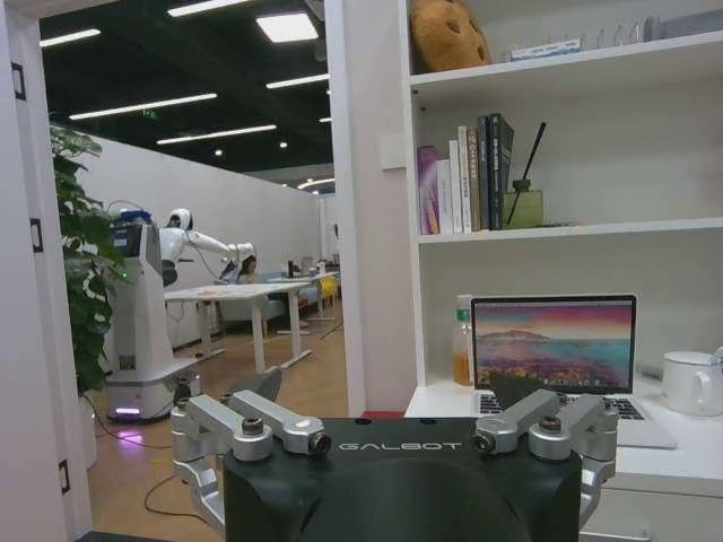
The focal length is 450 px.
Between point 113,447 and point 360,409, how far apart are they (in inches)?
78.21

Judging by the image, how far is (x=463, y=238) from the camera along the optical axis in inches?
37.91

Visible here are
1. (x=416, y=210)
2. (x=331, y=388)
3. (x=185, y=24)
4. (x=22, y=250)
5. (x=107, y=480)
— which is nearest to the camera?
(x=416, y=210)

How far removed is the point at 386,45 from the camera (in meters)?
1.220

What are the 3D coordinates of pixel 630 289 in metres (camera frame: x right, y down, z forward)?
(0.667, 0.030, 1.104)

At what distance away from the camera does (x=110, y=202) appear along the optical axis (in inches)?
151.93

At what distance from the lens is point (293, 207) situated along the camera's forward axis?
6.404m

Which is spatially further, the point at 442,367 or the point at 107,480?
the point at 107,480

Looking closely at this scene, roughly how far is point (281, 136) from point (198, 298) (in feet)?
13.246

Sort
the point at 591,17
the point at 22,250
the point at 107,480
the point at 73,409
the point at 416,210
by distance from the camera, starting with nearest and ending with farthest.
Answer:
the point at 416,210
the point at 591,17
the point at 22,250
the point at 73,409
the point at 107,480

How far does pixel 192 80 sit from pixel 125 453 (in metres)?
5.318

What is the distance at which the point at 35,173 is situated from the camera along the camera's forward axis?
4.548 feet

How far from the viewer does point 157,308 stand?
291.0 centimetres

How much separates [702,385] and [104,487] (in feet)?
8.003

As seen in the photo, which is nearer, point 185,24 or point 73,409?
point 73,409

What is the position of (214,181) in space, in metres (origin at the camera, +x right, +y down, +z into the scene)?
(-1.825, -1.176, 5.425)

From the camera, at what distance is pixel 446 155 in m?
1.178

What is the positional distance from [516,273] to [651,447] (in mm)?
571

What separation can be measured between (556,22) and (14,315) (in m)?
1.703

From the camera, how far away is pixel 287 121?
6544 millimetres

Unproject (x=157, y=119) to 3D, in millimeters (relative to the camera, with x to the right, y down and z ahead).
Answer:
(-2803, -2158, 6021)

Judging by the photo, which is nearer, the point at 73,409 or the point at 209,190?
the point at 73,409

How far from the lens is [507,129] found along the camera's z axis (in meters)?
1.064
